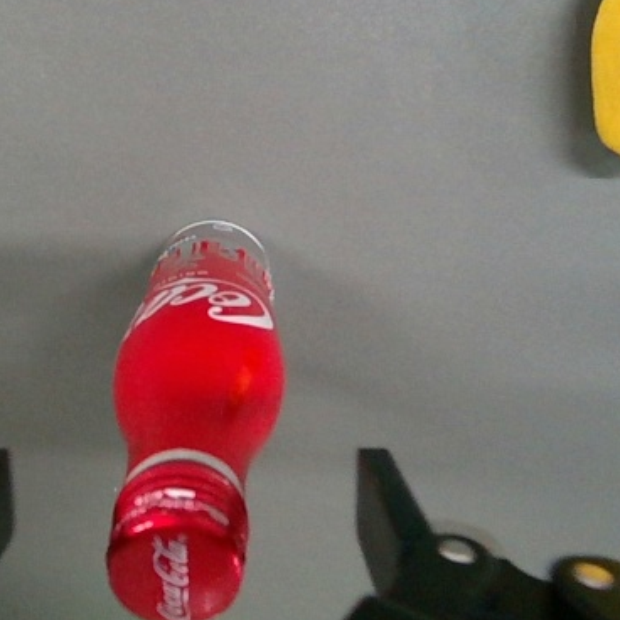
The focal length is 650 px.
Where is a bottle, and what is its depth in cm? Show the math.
Pixel: (199, 364)
Edge pixels: (118, 420), (271, 426)
Apparent span = sqrt((271 - 118)^2 + (426 - 420)^2) = 153 px
True span: about 4.0 cm
Distance from the camera = focal length * true span / apparent span = 650 * 4.0 / 153 = 17.0 cm
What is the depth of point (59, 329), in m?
0.305
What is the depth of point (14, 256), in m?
0.297
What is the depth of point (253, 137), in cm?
28.2
